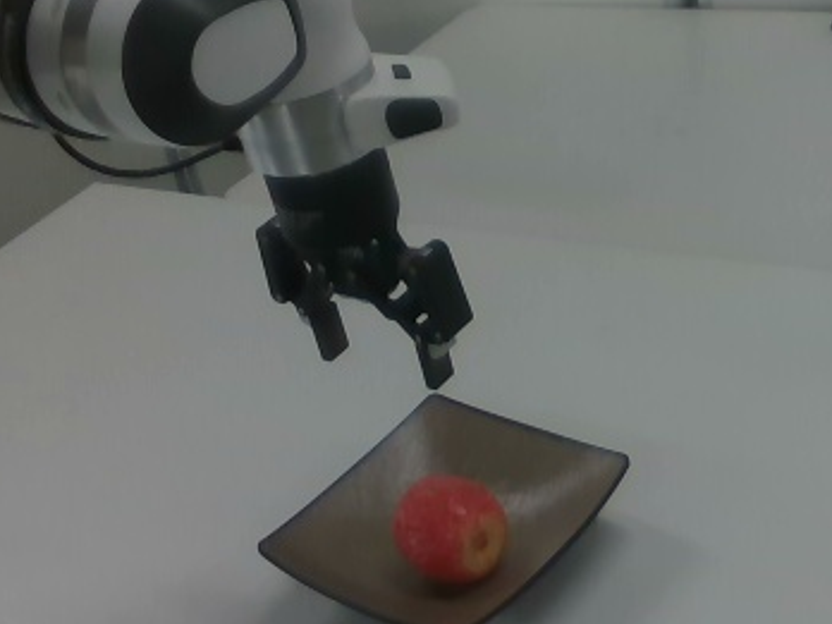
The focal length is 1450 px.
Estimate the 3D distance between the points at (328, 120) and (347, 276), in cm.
11.5
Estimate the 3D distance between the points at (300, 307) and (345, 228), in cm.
11.5
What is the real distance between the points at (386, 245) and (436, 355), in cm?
8.0
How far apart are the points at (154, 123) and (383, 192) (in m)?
0.179
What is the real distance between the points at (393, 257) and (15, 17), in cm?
25.5
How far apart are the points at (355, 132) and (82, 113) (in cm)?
15.3
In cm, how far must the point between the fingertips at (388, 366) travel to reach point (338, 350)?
4.4
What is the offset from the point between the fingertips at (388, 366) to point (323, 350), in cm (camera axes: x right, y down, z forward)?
-4.5, -1.1, 1.1
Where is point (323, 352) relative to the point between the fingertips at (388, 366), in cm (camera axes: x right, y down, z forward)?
-4.5, -0.9, 1.3
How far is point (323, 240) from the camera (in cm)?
86.5
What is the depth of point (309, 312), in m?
0.955
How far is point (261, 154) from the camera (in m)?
0.833
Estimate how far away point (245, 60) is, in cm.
73.6
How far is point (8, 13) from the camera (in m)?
0.748
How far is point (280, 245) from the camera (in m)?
0.940
